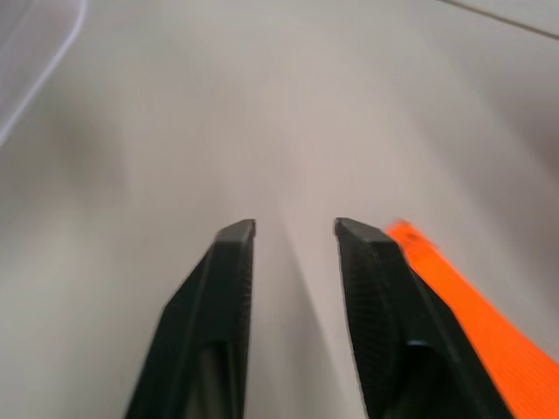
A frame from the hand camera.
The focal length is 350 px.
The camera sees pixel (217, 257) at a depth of 7.3 cm.
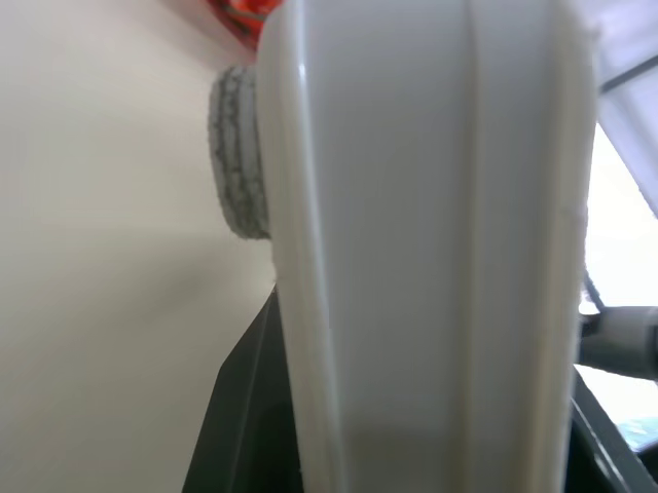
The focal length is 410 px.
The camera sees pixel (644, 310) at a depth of 36.2 cm.
